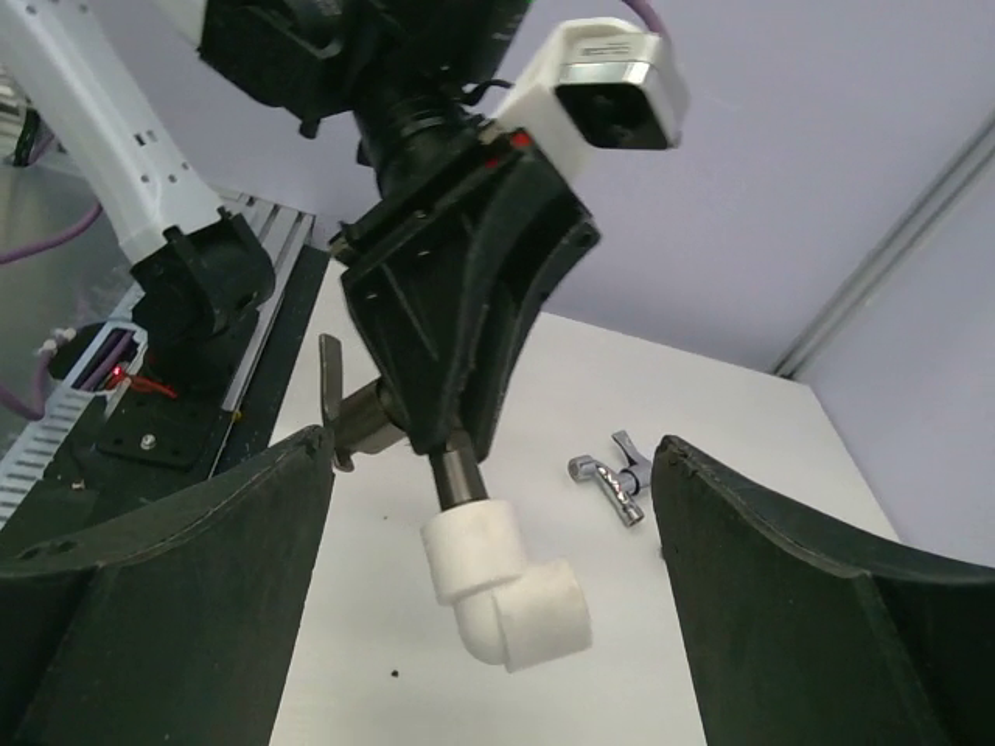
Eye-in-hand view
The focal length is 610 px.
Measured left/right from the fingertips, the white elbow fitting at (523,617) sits eleven millimetres right.
